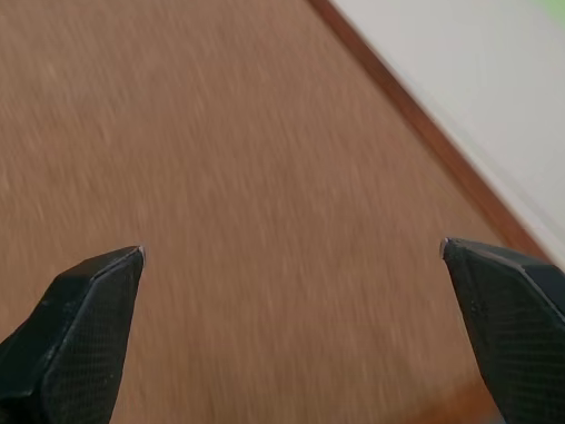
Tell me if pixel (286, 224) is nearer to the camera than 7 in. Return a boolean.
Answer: False
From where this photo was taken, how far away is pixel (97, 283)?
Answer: About 73 mm
